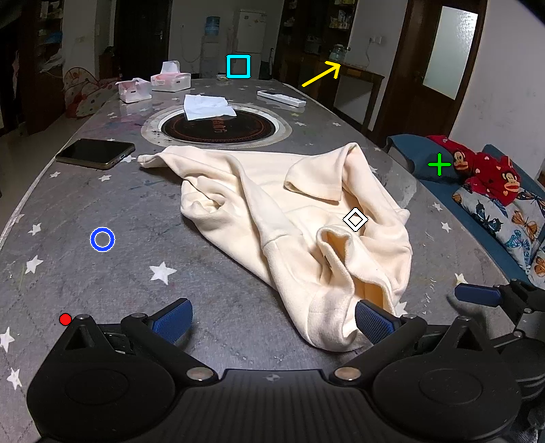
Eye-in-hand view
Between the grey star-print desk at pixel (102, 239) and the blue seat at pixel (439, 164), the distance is 144.1 cm.
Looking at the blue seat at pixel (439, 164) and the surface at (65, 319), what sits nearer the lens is the surface at (65, 319).
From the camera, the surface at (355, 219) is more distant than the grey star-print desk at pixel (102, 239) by 5.8 cm.
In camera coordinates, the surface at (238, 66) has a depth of 359.8 cm.
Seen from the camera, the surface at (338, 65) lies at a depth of 178.9 cm.
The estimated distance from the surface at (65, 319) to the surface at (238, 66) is 462.1 cm.
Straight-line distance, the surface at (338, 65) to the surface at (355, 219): 218.6 cm.
